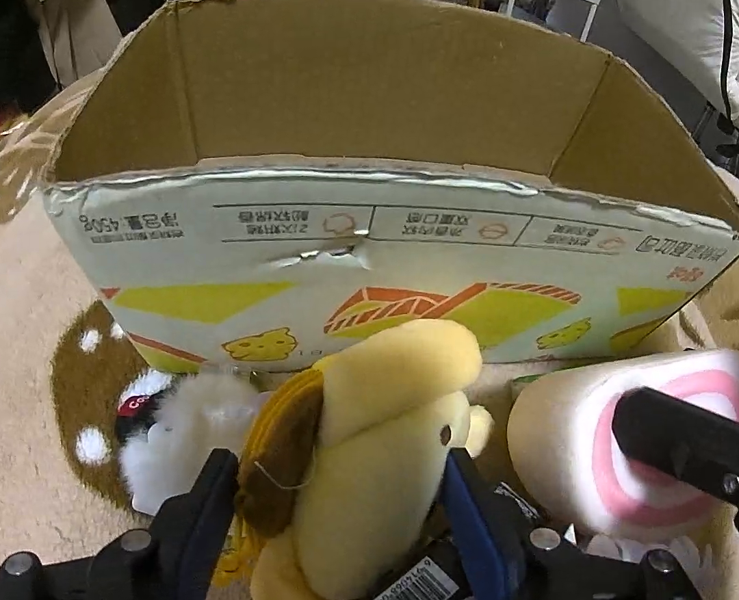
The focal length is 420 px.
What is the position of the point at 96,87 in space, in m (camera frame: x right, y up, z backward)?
(-0.081, 0.068, -0.097)

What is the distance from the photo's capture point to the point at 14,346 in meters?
0.16

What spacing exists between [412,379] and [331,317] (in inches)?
1.47

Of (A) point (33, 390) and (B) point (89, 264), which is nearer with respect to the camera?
(B) point (89, 264)

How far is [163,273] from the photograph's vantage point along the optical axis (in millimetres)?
105

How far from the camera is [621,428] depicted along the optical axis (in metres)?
0.09

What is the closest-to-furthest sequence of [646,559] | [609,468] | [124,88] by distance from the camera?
[646,559]
[609,468]
[124,88]

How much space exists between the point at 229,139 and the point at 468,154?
147 millimetres

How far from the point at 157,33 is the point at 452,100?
0.524 feet

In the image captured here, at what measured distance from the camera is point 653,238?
113mm

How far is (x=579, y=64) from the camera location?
7.73 inches

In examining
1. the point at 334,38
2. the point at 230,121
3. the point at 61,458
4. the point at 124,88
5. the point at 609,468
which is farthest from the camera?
the point at 230,121

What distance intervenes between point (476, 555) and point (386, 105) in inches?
8.73

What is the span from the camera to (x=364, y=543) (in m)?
0.10

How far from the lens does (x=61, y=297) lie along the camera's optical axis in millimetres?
183

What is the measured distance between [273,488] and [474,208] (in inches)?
3.46

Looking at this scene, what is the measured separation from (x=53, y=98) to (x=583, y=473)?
1.950ft

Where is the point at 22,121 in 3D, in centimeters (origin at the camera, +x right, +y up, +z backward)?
(-81.6, 47.0, -69.3)

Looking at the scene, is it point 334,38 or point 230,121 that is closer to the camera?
point 334,38

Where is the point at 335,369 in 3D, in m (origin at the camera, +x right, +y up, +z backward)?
(-0.009, -0.018, -0.111)

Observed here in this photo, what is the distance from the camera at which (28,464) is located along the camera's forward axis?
133 millimetres

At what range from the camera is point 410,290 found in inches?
5.02

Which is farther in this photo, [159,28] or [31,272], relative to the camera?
[31,272]
